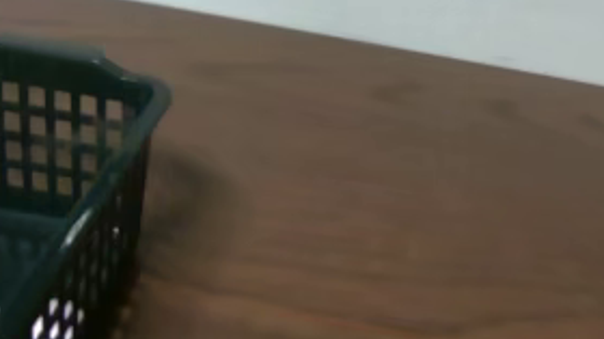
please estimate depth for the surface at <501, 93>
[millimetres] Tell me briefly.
Seen from the camera, the surface at <501, 93> lies at a depth of 554 millimetres.
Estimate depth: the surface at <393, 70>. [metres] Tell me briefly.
The range from the camera to the surface at <393, 70> is 0.566 metres.
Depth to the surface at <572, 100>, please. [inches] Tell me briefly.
Measured from the camera, the surface at <572, 100> is 21.9 inches away.
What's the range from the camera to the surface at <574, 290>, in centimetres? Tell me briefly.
The depth of the surface at <574, 290> is 36.4 centimetres.
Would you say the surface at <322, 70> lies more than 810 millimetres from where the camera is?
no
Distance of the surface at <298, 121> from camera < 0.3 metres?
no
